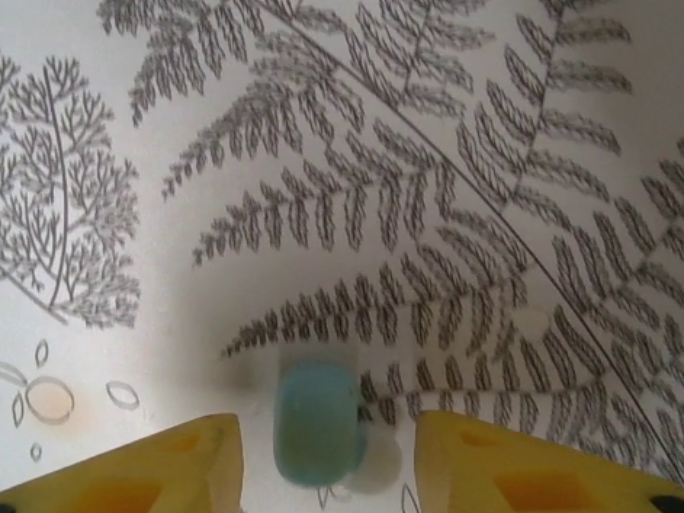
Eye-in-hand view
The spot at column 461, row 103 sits 3.6 in from the camera.
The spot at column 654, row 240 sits 3.9 in from the camera.
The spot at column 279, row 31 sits 3.4 in from the camera.
